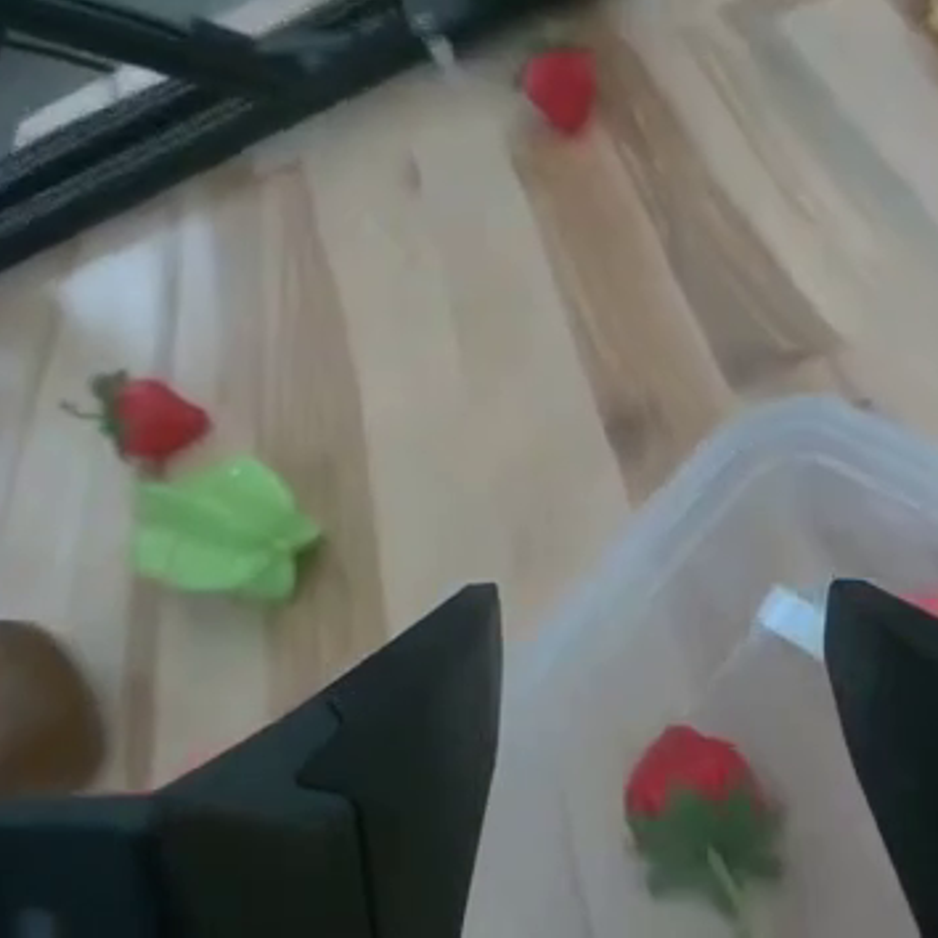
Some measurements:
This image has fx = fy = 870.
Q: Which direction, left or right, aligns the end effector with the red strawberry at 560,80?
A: Left
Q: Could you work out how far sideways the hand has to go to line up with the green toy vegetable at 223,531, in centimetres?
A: 12.7 cm to the left
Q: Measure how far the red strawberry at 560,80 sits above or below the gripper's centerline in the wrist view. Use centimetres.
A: 8.2 cm up
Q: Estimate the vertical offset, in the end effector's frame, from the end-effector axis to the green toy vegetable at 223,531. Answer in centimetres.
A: 6.1 cm down
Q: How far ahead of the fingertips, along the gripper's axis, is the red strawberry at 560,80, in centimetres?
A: 31.9 cm
